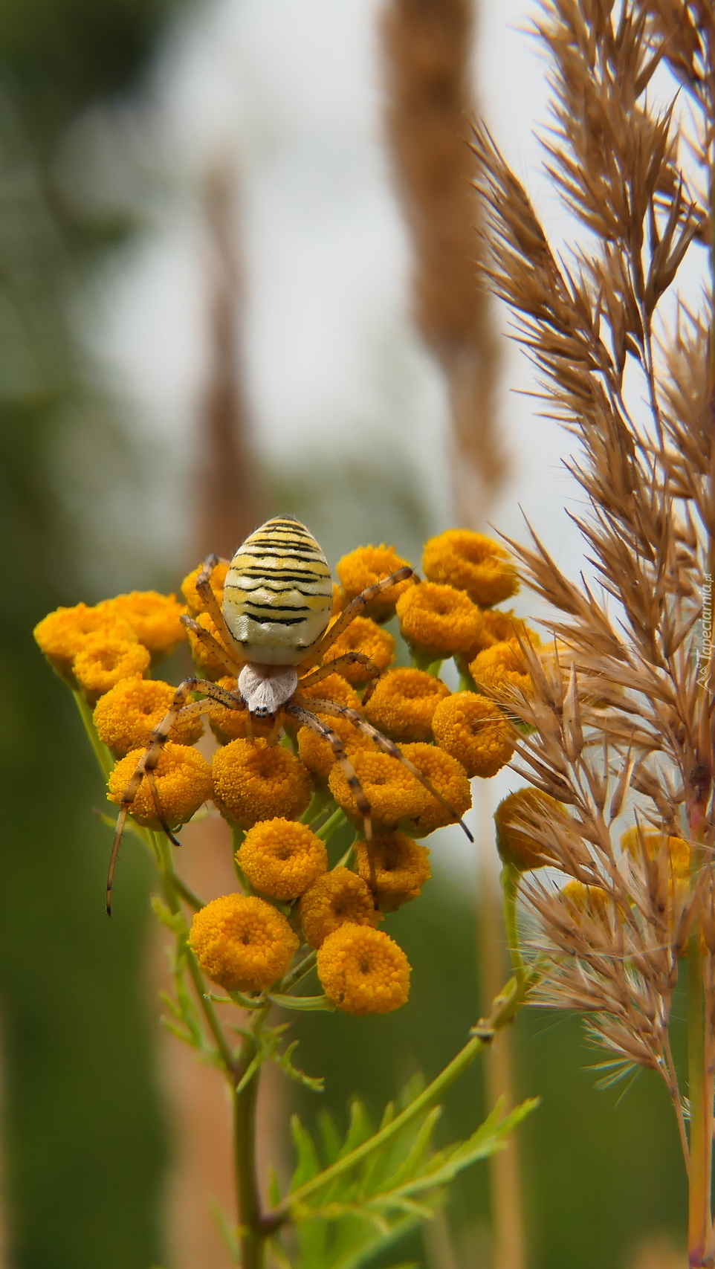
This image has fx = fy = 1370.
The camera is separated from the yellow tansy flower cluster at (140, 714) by 11.4 cm.
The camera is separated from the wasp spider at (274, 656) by 12.5 cm.
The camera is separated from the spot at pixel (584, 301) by 9.1 cm.
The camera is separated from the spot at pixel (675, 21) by 9.1 cm.
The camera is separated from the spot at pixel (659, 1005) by 9.0 cm.
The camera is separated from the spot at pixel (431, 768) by 10.9 cm.
